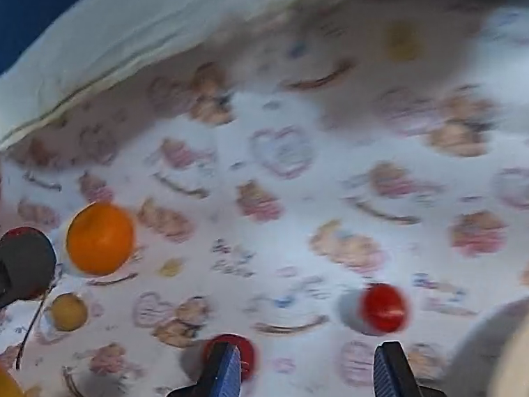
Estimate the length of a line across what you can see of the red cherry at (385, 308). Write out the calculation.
True size ≈ 2.4 cm
Endpoints: (360, 308), (407, 308)
Apparent size = 407 - 360 = 47 px
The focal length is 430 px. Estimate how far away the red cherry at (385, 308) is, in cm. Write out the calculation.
Distance = focal length × true size / apparent size = 430 × 2.4 / 47 = 22.0 cm
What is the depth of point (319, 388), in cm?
20.1
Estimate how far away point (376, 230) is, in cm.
24.9
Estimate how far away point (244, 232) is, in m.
0.276
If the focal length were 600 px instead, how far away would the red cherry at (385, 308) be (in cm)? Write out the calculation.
Distance = focal length × true size / apparent size = 600 × 2.4 / 47 = 30.6 cm
